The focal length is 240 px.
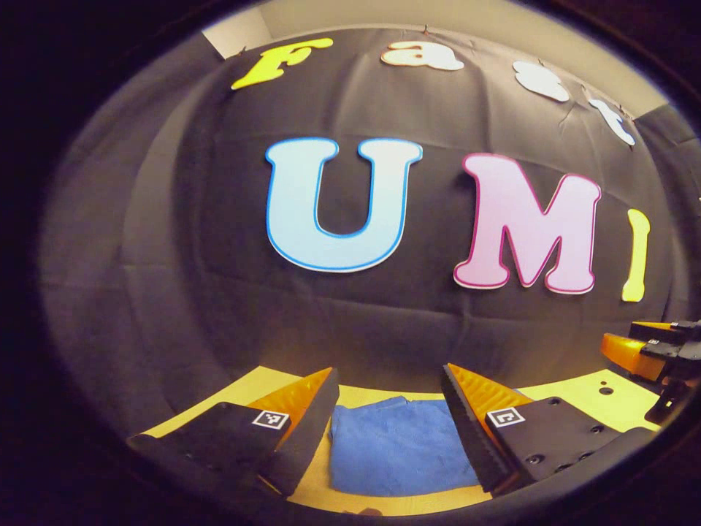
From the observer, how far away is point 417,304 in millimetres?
420

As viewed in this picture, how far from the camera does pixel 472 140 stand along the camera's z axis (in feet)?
1.136

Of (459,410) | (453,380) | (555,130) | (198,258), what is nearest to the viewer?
(459,410)

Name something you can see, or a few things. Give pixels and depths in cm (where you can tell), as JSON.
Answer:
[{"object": "black cloth wall", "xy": [388, 321], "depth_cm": 44.2}, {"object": "light wooden table", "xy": [577, 398]}, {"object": "blue garment", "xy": [395, 447]}]

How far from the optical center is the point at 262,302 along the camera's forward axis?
49.8cm

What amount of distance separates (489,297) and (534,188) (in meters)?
0.262

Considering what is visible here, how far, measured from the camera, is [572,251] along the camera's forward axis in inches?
12.00

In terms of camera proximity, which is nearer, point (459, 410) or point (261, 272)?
point (459, 410)

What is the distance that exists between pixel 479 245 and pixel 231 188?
555 mm

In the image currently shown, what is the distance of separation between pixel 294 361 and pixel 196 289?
34.4cm

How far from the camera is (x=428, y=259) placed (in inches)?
15.89

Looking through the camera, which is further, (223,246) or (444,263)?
(223,246)

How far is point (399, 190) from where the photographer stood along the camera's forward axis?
0.390m

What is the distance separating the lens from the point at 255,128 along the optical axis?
44.8 centimetres

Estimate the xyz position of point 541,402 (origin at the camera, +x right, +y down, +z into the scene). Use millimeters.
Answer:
(71, 63, 51)

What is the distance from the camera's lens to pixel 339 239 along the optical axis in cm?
42.7

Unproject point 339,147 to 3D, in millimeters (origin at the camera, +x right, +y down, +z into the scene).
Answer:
(-30, -257, 407)

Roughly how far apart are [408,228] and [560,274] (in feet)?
1.085
